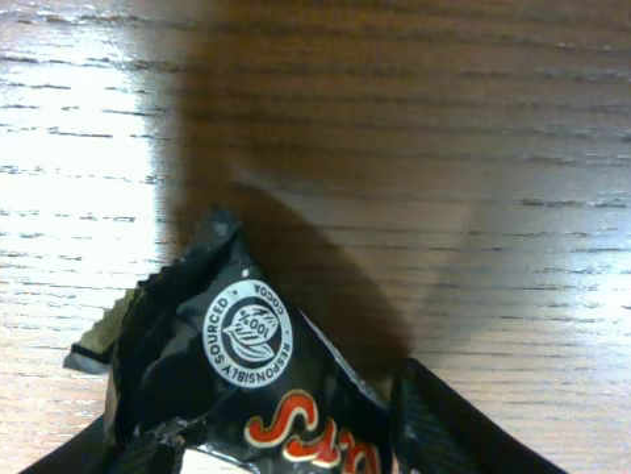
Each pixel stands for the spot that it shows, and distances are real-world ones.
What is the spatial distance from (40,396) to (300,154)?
0.089 meters

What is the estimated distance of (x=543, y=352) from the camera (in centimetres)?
9.6

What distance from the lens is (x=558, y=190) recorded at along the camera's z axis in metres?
0.070

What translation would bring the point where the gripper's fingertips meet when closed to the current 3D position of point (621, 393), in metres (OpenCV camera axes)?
(0.080, 0.003, 0.012)

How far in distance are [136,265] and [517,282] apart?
0.070 metres

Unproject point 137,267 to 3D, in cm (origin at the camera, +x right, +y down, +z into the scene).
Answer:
(-3.2, 0.6, 7.5)

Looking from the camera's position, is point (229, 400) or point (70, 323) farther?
point (70, 323)

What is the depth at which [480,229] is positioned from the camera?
74 millimetres

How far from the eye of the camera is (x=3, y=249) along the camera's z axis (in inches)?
2.77

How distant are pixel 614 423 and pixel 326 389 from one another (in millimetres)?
91

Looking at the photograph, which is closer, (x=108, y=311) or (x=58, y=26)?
(x=58, y=26)

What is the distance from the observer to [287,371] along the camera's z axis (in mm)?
66

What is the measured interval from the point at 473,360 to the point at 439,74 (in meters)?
0.065

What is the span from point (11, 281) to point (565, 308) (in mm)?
107

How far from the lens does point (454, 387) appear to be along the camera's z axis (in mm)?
102

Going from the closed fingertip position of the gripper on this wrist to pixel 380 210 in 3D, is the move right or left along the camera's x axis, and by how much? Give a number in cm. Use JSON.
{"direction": "right", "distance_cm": 1.7}

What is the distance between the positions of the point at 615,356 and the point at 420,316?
48mm

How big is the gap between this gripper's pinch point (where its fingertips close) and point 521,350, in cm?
5.2

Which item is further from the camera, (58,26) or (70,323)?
(70,323)

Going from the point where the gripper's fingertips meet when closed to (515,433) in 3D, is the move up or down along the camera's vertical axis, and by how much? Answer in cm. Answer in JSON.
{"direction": "down", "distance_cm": 1.8}

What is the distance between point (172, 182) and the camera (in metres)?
0.064

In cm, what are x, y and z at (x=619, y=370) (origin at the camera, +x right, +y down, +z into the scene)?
(6.9, 3.0, 10.1)

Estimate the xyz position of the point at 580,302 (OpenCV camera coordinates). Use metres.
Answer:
(0.052, 0.013, 0.086)

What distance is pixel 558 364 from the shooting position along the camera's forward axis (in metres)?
0.099

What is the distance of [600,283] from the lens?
83 millimetres
